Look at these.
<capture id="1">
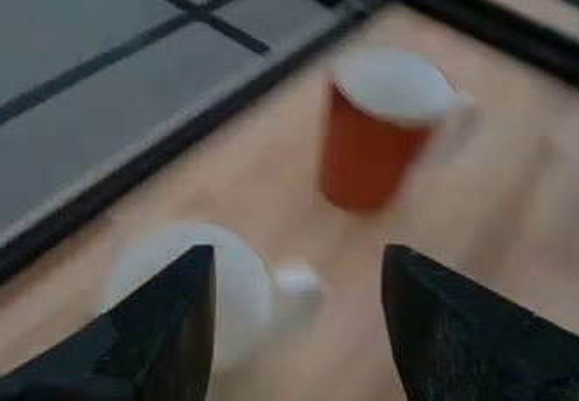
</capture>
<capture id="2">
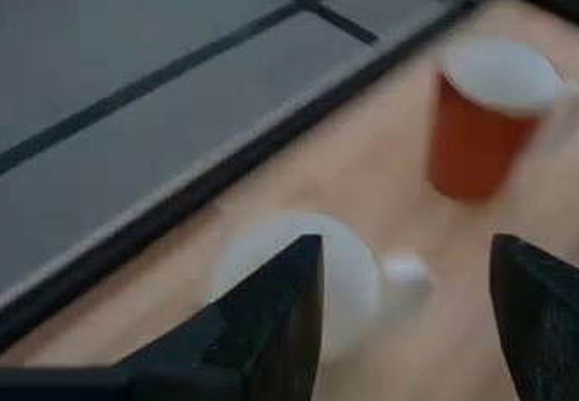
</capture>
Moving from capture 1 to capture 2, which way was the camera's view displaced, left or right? left
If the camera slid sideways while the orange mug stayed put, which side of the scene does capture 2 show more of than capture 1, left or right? left
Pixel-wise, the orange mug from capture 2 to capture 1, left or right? left
